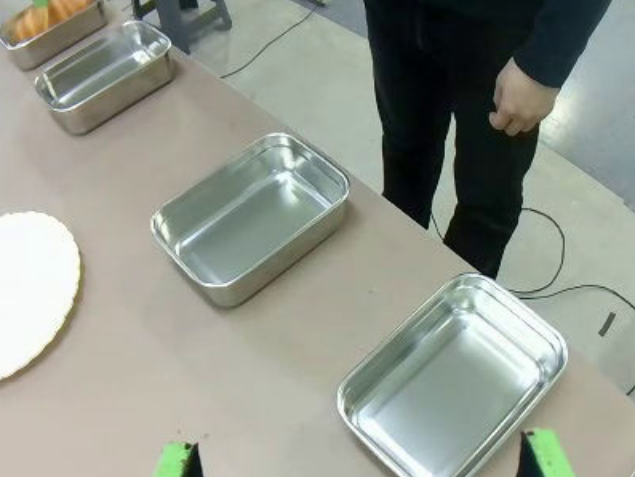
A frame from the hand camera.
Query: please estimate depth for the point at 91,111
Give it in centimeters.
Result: 71.2
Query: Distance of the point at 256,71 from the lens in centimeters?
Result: 224.2
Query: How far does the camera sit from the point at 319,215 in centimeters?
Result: 55.8
